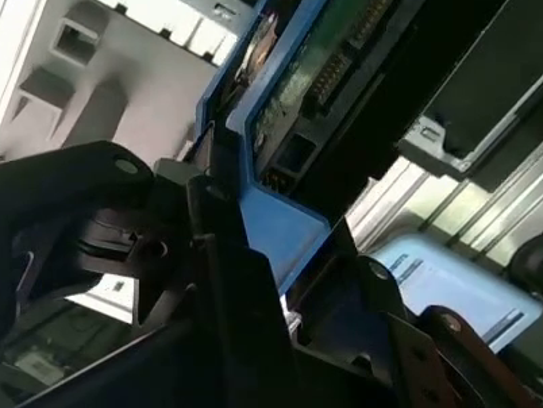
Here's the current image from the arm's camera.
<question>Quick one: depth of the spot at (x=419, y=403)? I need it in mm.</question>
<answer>approx. 86 mm</answer>
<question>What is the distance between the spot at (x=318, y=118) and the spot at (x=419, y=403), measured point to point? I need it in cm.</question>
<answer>approx. 6.8 cm</answer>
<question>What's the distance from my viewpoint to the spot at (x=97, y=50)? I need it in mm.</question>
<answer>approx. 435 mm</answer>
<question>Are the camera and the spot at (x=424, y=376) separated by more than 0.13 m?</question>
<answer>nope</answer>
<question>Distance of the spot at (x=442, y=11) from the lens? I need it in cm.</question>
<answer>approx. 11.3 cm</answer>
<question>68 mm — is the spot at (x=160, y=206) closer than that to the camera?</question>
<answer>nope</answer>
